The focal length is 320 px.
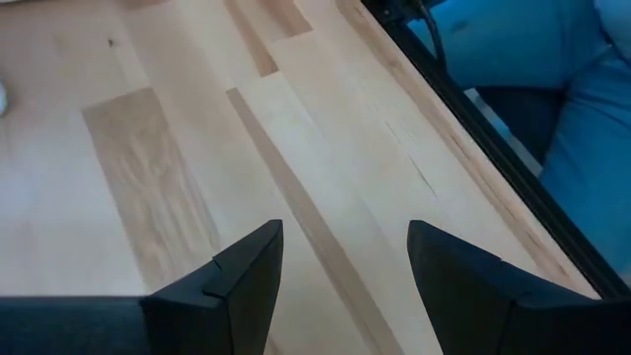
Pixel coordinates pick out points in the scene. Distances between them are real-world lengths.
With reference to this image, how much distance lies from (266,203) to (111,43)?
0.548 ft

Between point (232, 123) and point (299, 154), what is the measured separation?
5.0cm

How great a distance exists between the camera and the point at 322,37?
25.5 cm

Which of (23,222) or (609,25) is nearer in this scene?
(23,222)

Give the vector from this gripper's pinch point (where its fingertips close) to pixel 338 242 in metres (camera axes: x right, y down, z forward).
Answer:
(0.002, 0.018, 0.084)

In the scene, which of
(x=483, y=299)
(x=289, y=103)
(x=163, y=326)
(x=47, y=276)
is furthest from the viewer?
(x=289, y=103)

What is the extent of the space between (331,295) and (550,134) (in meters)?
0.691

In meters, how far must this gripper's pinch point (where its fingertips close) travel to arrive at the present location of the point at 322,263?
0.084

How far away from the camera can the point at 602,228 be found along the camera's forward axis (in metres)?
0.509

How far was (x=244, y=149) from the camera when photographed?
0.210 meters

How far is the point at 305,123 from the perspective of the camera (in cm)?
22.3

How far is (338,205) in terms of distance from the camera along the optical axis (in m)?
0.203

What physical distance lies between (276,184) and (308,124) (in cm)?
5.0

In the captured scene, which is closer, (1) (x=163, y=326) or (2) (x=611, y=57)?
(1) (x=163, y=326)

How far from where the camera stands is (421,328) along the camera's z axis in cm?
18.1

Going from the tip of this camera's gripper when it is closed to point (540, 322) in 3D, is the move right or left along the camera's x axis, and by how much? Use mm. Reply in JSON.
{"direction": "right", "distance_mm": 25}

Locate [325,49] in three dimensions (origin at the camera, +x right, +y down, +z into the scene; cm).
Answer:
(0.6, -10.3, 25.1)

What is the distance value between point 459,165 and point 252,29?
0.188 m

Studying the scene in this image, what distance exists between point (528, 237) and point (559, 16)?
1.943ft

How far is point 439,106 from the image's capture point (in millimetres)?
243

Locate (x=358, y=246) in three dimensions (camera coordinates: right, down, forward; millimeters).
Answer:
(24, 40, 195)

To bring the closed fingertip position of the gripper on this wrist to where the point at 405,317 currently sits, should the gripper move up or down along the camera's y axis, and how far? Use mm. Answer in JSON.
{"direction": "down", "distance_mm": 59}

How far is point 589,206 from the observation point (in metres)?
0.530

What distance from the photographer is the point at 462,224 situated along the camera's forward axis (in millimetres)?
208

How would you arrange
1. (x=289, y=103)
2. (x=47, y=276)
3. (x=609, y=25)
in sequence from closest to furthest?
(x=47, y=276), (x=289, y=103), (x=609, y=25)

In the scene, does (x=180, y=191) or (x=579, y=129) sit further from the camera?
(x=579, y=129)

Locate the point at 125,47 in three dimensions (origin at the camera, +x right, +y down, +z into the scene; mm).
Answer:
(-140, -96, 230)
